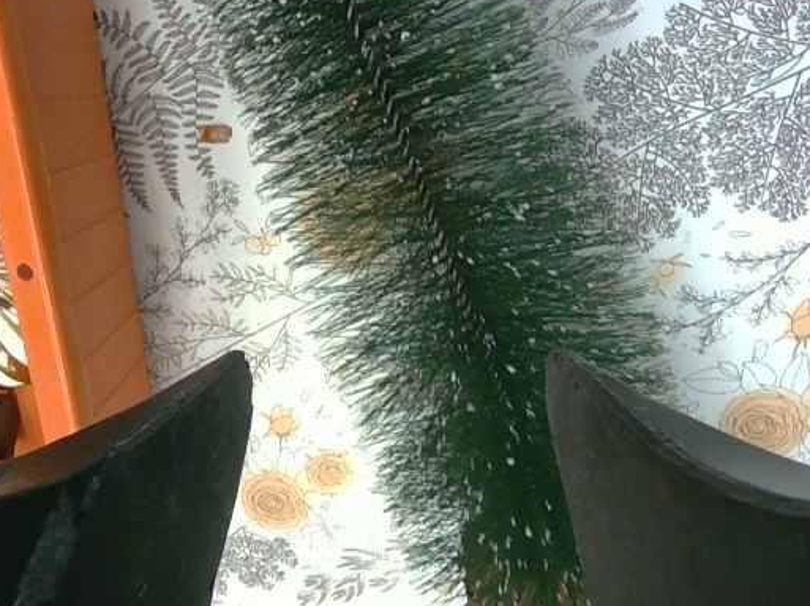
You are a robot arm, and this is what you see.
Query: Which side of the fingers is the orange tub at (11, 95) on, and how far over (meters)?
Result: left: 0.117 meters
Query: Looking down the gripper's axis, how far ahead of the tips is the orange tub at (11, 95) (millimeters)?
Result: 84 millimeters
